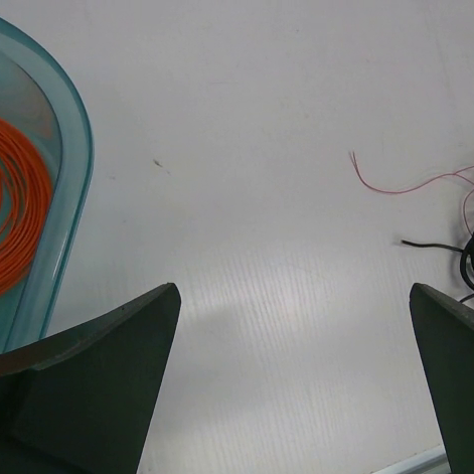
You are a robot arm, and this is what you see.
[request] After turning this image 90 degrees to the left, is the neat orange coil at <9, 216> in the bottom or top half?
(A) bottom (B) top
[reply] A
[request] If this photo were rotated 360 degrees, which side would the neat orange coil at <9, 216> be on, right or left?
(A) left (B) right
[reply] A
